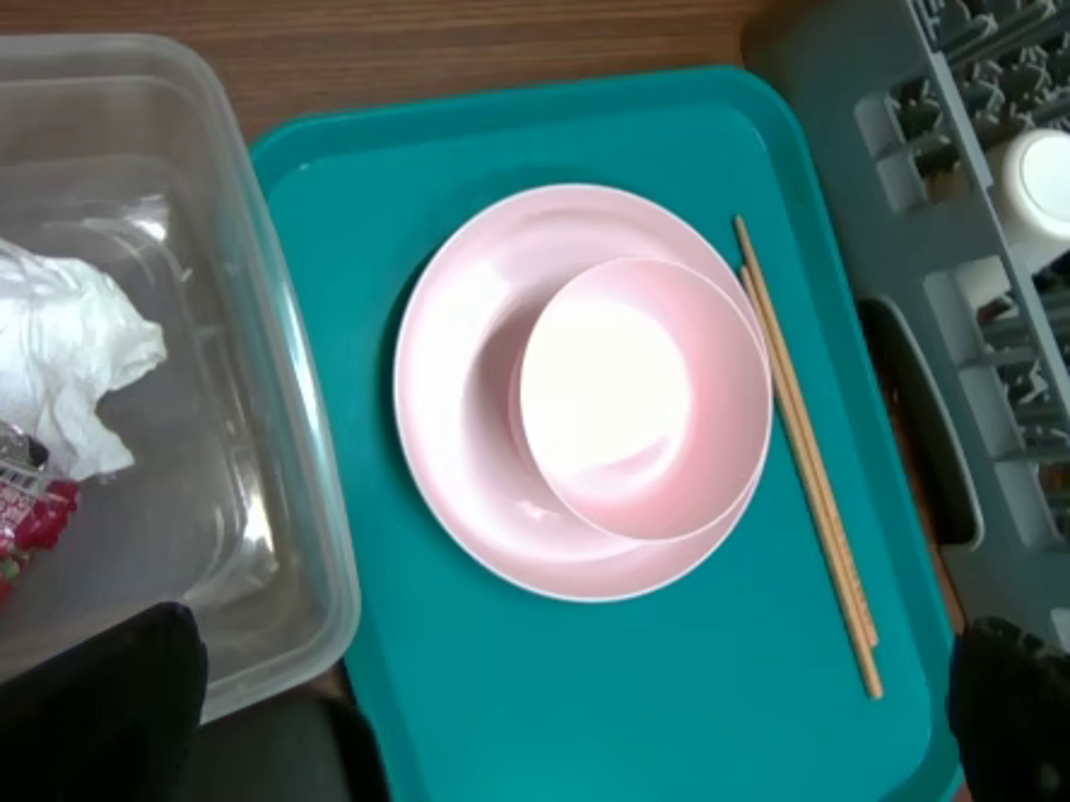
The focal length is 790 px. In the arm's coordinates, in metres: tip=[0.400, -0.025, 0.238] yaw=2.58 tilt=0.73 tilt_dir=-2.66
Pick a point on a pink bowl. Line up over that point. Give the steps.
Pink bowl: pixel (644, 379)
Going straight down, the gripper lands at: (327, 537)
Offset right in the image ≈ 0.141 m
Offset up in the image ≈ 0.072 m
Image right, in the arm's axes = (cos(yaw), sin(yaw)) = (cos(2.58), sin(2.58)) = (-0.846, 0.533)
Image up, in the arm's axes = (-sin(yaw), cos(yaw)) = (-0.533, -0.846)
Move = offset right × image right + offset up × image up = 0.141 × (-0.846, 0.533) + 0.072 × (-0.533, -0.846) = (-0.158, 0.014) m
Goal = tip + move = (0.400, -0.025) + (-0.158, 0.014) = (0.242, -0.011) m
Distance to move = √((-0.158)² + 0.014²) = 0.159 m
Lined up to begin with (within 0.02 m)? 0.159 ≥ 0.02, so no
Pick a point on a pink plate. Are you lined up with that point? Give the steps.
Pink plate: pixel (565, 227)
Going straight down, the gripper lands at: (327, 537)
Offset right in the image ≈ 0.096 m
Offset up in the image ≈ 0.140 m
Image right, in the arm's axes = (cos(yaw), sin(yaw)) = (cos(2.58), sin(2.58)) = (-0.846, 0.533)
Image up, in the arm's axes = (-sin(yaw), cos(yaw)) = (-0.533, -0.846)
Move = offset right × image right + offset up × image up = 0.096 × (-0.846, 0.533) + 0.140 × (-0.533, -0.846) = (-0.156, -0.067) m
Goal = tip + move = (0.400, -0.025) + (-0.156, -0.067) = (0.244, -0.092) m
Distance to move = √((-0.156)² + (-0.067)²) = 0.170 m
Lined up (within 0.02 m)? 0.170 ≥ 0.02, so no
